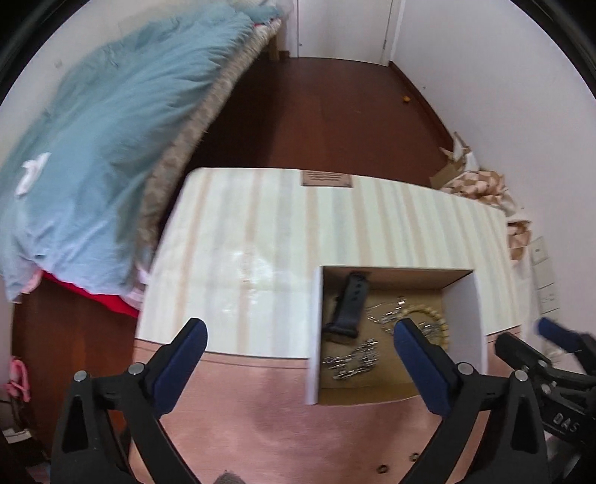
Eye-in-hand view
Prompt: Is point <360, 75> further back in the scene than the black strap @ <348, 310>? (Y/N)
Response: Y

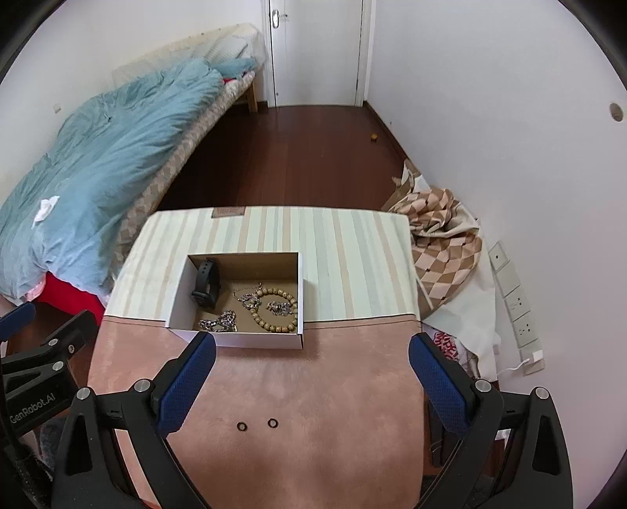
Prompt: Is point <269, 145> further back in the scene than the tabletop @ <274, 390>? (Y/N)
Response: Y

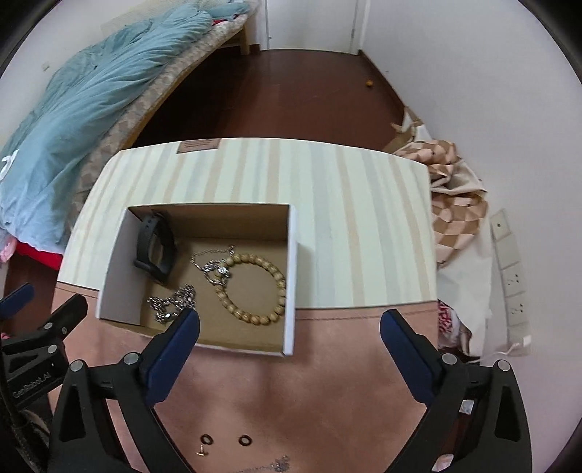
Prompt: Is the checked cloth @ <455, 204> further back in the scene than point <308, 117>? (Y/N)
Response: N

